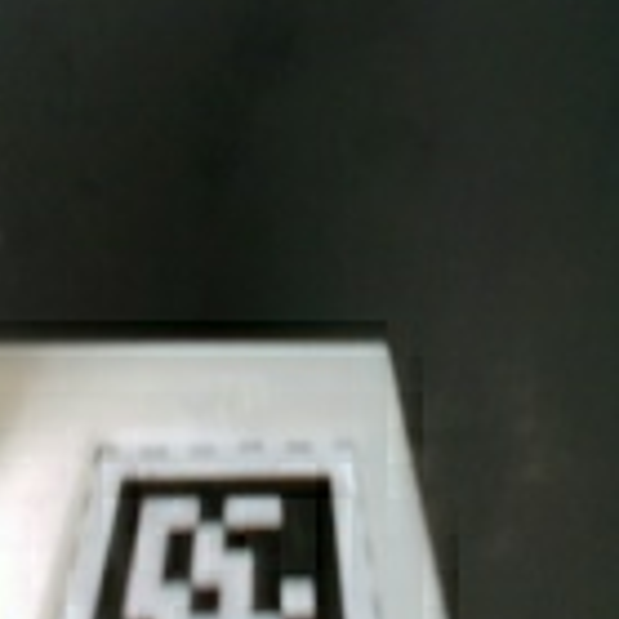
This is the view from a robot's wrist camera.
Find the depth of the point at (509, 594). 146 millimeters
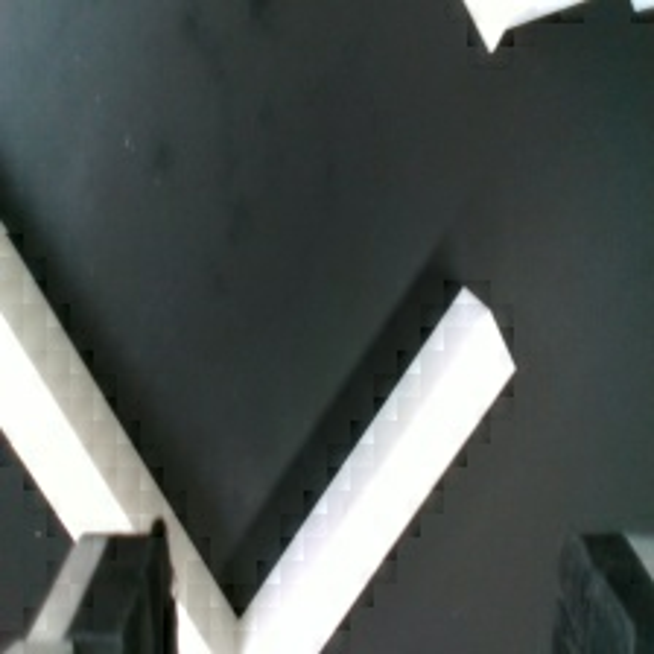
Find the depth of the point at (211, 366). 224 millimeters
